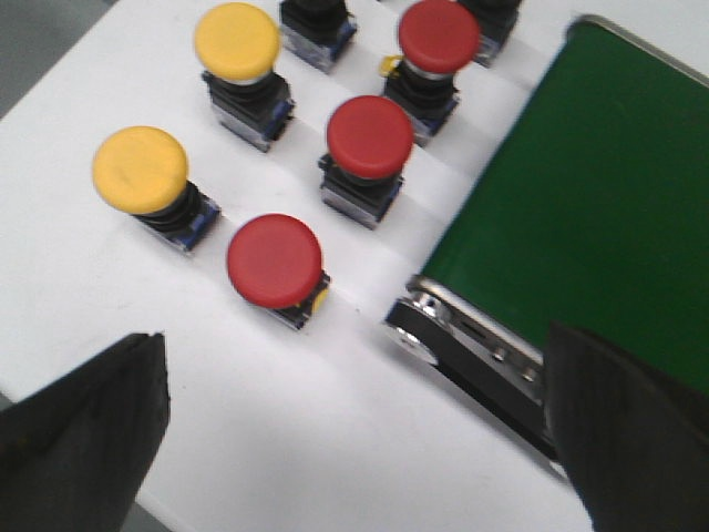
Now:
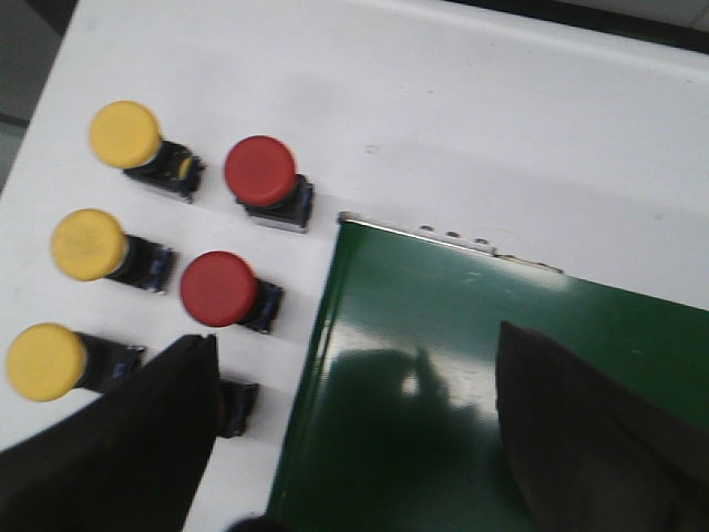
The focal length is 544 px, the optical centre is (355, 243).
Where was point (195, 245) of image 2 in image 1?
[379, 40]
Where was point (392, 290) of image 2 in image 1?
[626, 100]
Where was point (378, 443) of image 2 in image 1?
[576, 235]
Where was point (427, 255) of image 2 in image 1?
[670, 79]
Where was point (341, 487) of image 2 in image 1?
[527, 262]
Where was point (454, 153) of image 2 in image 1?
[663, 47]
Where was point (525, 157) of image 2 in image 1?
out of view
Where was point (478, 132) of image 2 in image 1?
[690, 36]
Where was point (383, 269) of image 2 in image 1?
[622, 78]
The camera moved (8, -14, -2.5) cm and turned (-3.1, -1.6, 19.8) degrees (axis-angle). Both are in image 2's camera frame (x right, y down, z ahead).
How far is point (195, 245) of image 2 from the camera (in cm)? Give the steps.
Match in image 1: (379, 40)
Lens distortion: small
With the camera's turn undone = (379, 40) rotated by (3.1, 1.6, -19.8) degrees = (318, 8)
Shift in y = 8 − 245 = -237 px
Pixels from centre = 8 − 243 = -235 px
Depth = (focal length × move down − pixels from centre × move ahead) / shift = (544 × (-14) − (-235) × (-2.5)) / (-237) = (-7616 − 587.5) / (-237) = -8203.5 / (-237) = 34.6 cm
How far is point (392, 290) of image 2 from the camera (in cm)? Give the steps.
Match in image 1: (626, 100)
Lens distortion: small
With the camera's turn undone = (626, 100) rotated by (3.1, 1.6, -19.8) degrees = (579, -23)
Shift in y = -23 − 290 = -313 px
Pixels from centre = -23 − 243 = -266 px
Depth = (focal length × move down − pixels from centre × move ahead) / shift = (544 × (-14) − (-266) × (-2.5)) / (-313) = (-7616 − 665) / (-313) = -8281 / (-313) = 26.5 cm
